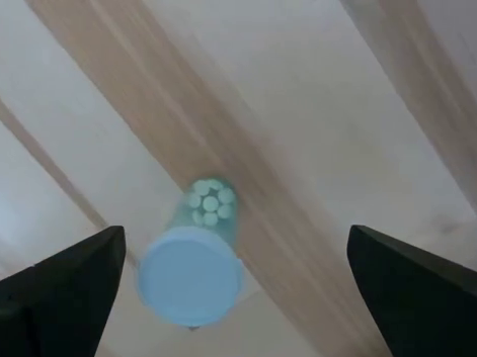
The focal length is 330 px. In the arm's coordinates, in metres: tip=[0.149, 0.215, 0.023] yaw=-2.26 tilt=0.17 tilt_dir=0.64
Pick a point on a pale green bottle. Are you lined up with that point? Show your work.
Pale green bottle: at (194, 264)
Spot straight below the gripper: (238, 238)
Offset right in the image ≈ -0.008 m
Offset up in the image ≈ 0.009 m (measured in the arm's xy plane; from this camera angle, the point appears below the landing spot)
Image right, in the arm's axes = (cos(yaw), sin(yaw)) = (cos(-2.26), sin(-2.26)) = (-0.636, -0.772)
Image up, in the arm's axes = (-sin(yaw), cos(yaw)) = (0.772, -0.636)
Move = offset right * image right + offset up * image up = -0.008 * (-0.636, -0.772) + 0.009 * (0.772, -0.636) = (0.012, 0.000) m
New position = tip + move = (0.149, 0.215) + (0.012, 0.000) = (0.161, 0.215) m
Length of the move = sqrt(0.012^2 + 0.000^2) = 0.012 m
Lined up (within 0.02 m)? 0.012 < 0.02, so yes
